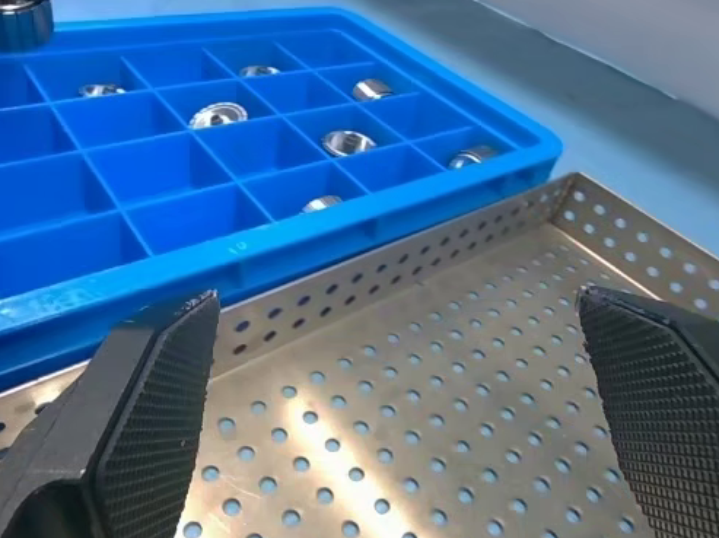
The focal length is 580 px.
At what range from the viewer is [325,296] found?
27.0 centimetres

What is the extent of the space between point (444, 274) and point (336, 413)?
0.121m

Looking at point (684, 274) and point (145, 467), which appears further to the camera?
point (684, 274)

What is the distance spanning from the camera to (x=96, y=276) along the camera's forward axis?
7.94 inches

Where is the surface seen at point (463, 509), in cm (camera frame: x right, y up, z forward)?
(4.1, -9.6, 23.3)

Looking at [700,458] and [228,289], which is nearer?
[700,458]

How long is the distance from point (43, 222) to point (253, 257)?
12.9 centimetres

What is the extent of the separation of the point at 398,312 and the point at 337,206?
0.071m

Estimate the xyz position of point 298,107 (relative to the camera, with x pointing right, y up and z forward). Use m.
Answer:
(-0.046, 0.121, 0.420)

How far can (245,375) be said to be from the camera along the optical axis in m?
0.257

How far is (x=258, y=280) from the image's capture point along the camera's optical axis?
0.245 meters

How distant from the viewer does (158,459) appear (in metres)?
0.073

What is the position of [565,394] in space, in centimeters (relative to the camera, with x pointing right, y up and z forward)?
(10.0, -6.1, 28.7)

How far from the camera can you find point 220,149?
0.334 metres

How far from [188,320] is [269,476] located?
0.518ft

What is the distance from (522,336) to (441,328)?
0.150ft

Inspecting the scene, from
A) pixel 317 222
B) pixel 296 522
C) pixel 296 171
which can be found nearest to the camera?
pixel 296 522

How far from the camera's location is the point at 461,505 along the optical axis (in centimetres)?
23.4

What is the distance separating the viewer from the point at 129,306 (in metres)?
0.206

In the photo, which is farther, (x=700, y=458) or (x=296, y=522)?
(x=296, y=522)

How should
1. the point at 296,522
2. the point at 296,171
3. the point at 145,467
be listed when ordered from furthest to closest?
the point at 296,171, the point at 296,522, the point at 145,467

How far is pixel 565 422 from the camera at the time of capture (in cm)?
27.4
